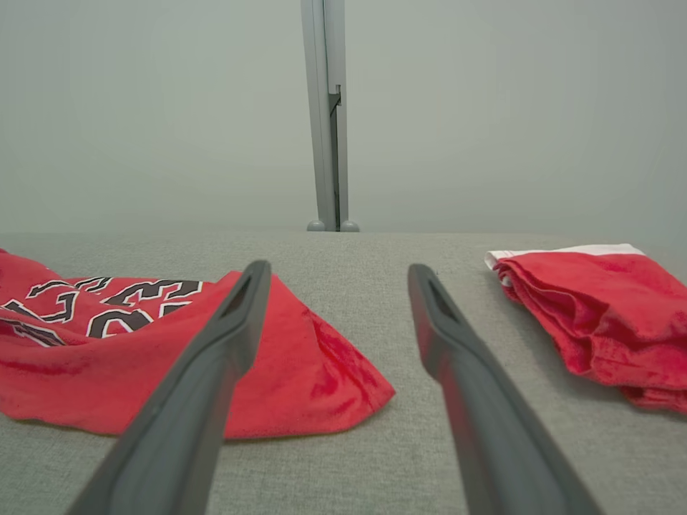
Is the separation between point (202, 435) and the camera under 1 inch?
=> no
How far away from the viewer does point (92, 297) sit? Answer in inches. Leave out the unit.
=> 11.2
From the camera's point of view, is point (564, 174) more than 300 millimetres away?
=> yes
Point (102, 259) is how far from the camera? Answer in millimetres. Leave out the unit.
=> 386
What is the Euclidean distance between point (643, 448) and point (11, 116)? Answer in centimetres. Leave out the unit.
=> 107.3
